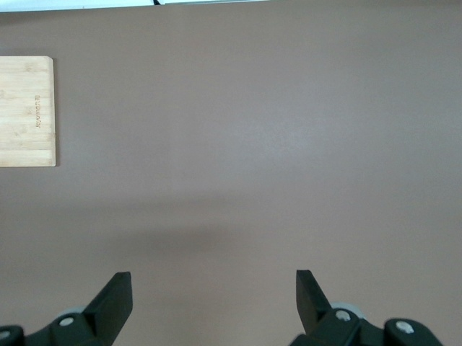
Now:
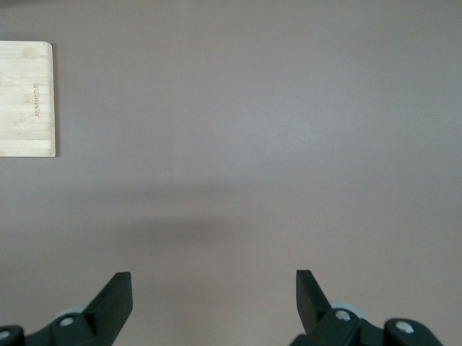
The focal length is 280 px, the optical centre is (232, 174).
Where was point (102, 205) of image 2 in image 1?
[102, 213]
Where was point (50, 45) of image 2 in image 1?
[51, 59]
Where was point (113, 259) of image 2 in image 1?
[112, 266]
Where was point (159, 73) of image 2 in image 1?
[156, 84]
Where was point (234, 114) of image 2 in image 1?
[229, 122]
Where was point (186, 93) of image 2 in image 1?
[182, 102]
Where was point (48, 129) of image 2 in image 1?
[48, 139]
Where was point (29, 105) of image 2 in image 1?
[31, 117]
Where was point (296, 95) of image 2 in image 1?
[288, 103]
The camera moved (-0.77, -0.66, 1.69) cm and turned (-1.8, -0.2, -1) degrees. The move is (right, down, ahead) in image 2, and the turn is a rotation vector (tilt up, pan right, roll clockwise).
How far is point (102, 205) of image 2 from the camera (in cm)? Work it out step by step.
Match in image 1: (102, 213)
Lens distortion: small
Corrected for the turn = (102, 213) rotated by (1.8, 0.2, 1) degrees = (103, 202)
Shift in y = 202 − 205 = -3 px, too small to triangulate
Depth ≈ 60.9 cm
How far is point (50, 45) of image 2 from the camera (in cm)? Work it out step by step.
Match in image 1: (51, 59)
Lens distortion: small
Corrected for the turn = (51, 59) rotated by (1.8, 0.2, 1) degrees = (52, 46)
Shift in x = 52 − 50 = 2 px, too small to triangulate
Depth ≈ 57.9 cm
